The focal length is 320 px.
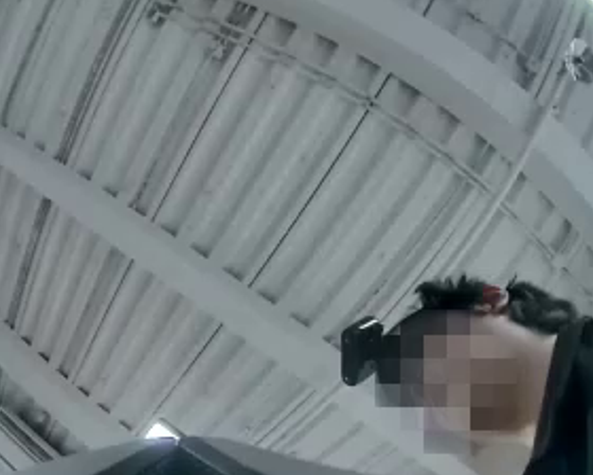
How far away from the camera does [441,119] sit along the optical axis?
181.8 centimetres

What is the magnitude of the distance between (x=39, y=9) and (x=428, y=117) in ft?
9.035

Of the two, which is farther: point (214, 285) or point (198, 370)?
point (198, 370)

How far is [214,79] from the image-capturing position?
1783 millimetres

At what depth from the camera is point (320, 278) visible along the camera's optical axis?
1937 mm

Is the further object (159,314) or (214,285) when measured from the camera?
(159,314)

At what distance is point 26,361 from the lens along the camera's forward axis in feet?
6.250

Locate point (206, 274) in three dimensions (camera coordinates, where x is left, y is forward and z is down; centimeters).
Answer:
(48.3, 170.8, 20.3)

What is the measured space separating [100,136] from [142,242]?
33.74 inches

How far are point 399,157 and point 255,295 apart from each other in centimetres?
111.4

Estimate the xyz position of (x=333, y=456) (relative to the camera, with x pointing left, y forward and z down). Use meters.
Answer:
(-0.371, 2.125, 1.557)

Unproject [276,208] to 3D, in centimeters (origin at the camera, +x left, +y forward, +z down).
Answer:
(11.2, 189.4, -16.5)

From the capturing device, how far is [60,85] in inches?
68.80

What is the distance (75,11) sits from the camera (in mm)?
1674

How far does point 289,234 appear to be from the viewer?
1905mm

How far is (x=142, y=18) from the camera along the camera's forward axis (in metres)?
1.712

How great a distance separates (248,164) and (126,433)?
7.569ft

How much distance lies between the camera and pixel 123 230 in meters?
1.614

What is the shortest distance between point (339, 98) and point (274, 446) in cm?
230.9

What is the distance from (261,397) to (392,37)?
7.158 feet
